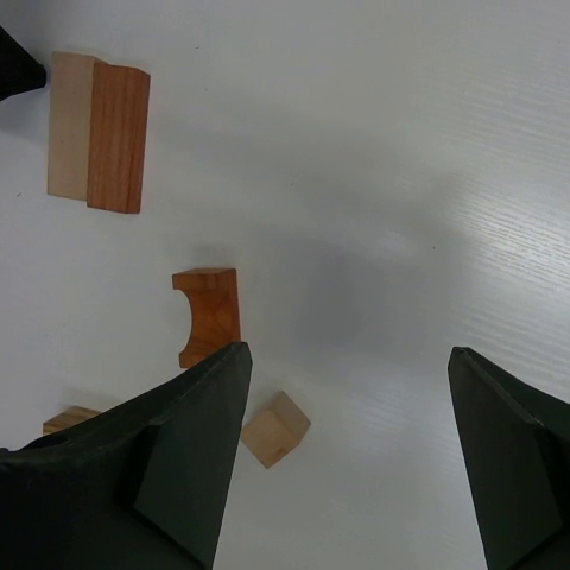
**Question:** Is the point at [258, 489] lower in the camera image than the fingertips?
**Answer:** Yes.

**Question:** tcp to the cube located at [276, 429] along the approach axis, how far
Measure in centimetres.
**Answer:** To be level with the cube located at [276, 429], the gripper must still advance 4.2 cm.

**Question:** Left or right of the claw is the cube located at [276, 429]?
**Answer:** Relative to my fingers, the cube located at [276, 429] is on my left.

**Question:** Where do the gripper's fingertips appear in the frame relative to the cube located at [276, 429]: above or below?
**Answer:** In the frame, the gripper's fingertips are above the cube located at [276, 429].

